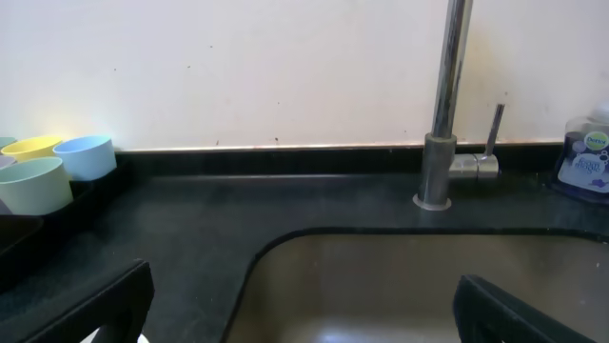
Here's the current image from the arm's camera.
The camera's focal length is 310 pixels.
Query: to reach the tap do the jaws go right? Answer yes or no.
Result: Yes
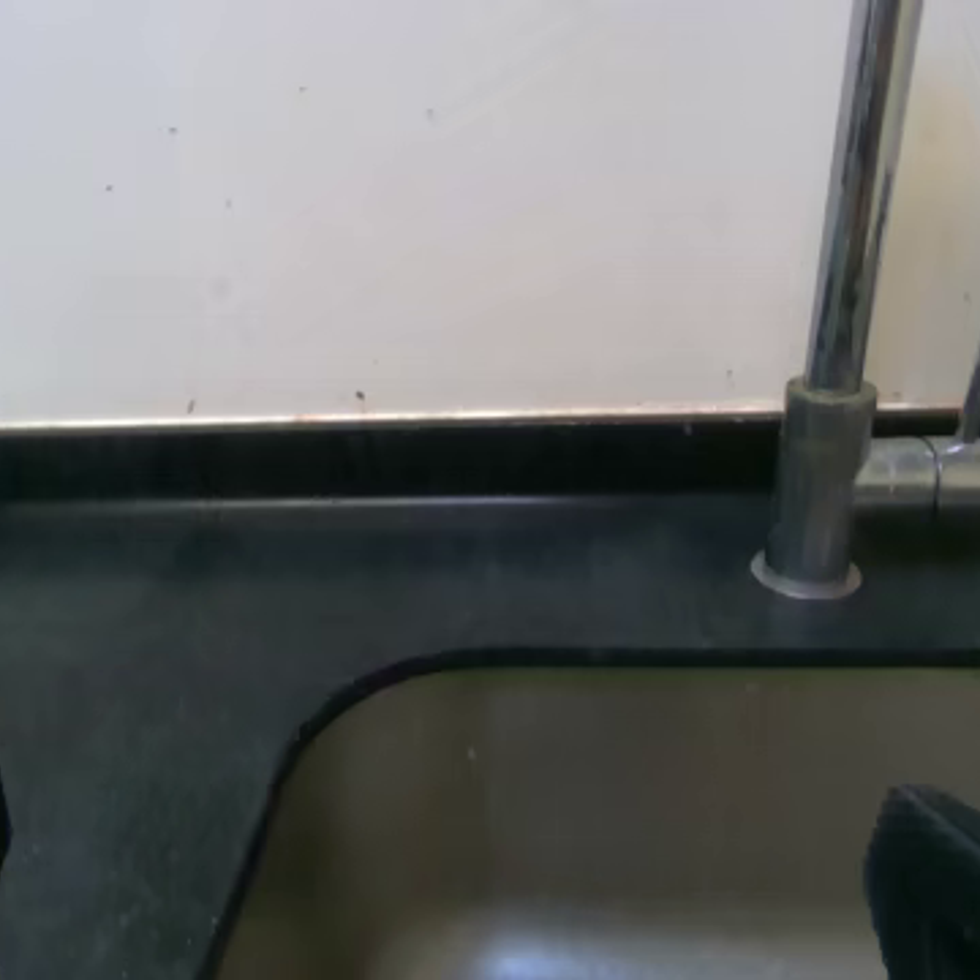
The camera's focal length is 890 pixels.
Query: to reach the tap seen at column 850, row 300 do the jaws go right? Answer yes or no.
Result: Yes
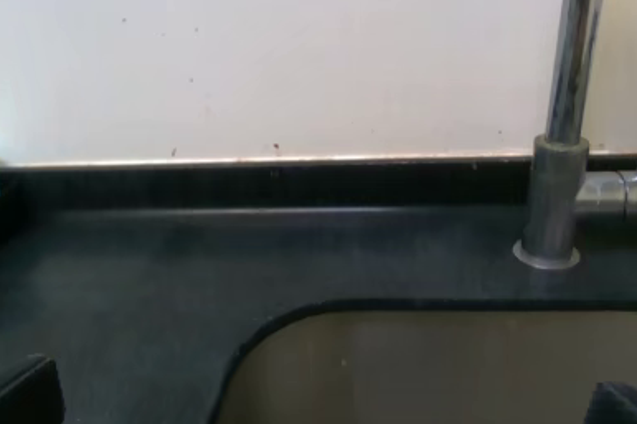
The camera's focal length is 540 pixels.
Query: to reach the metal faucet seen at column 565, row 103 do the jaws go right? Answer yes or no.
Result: Yes
